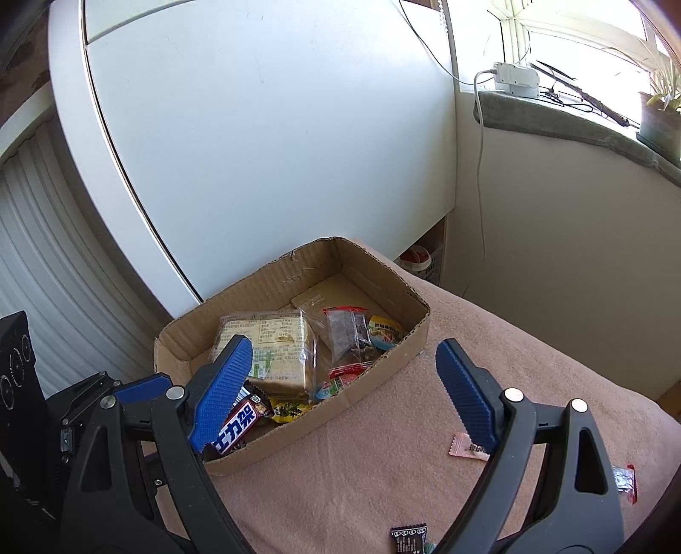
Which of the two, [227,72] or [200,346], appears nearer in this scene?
[227,72]

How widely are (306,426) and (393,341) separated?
0.372ft

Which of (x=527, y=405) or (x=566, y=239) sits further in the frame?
(x=566, y=239)

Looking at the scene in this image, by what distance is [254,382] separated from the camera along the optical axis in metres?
0.219

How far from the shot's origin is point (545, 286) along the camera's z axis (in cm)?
50.4

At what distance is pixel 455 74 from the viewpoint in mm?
421

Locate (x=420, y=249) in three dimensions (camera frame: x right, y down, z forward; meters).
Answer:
(0.226, -0.056, 0.728)

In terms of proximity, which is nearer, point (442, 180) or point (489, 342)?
point (489, 342)

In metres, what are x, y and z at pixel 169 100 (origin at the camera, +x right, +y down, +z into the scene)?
(-0.163, -0.160, 0.169)

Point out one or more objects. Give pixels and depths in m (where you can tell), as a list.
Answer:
- pink candy [466,448]: 0.165 m
- bread pack [276,337]: 0.240 m
- chocolate bar [238,422]: 0.181 m
- red candy [626,482]
- yellow candy [289,411]: 0.212 m
- black wrapper [409,539]

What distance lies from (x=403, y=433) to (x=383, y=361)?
0.076 m

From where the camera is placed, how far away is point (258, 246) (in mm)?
316

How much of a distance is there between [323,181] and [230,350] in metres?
0.290

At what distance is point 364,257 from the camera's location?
289mm

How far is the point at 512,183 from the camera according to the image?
468 mm

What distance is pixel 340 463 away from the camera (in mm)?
181

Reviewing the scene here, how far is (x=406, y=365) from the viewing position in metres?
0.243

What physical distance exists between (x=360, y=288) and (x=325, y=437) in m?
0.180
